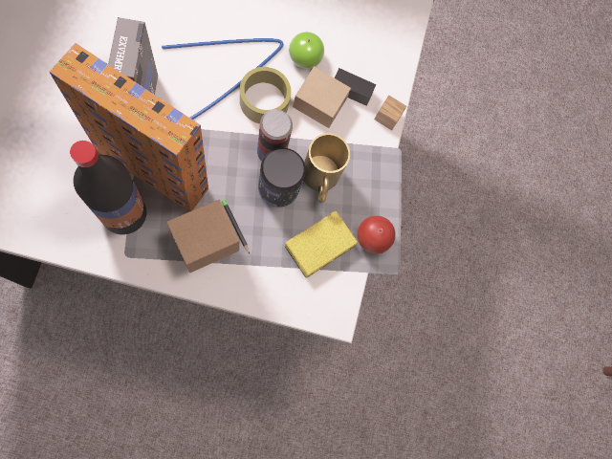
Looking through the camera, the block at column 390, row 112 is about 1134 mm away.
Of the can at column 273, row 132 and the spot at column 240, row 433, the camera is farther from the spot at column 240, row 433.
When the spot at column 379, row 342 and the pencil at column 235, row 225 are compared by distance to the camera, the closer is the pencil at column 235, row 225.
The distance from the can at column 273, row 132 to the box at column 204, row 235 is 200 mm.
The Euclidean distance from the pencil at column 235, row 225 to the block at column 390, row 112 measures 352 mm.
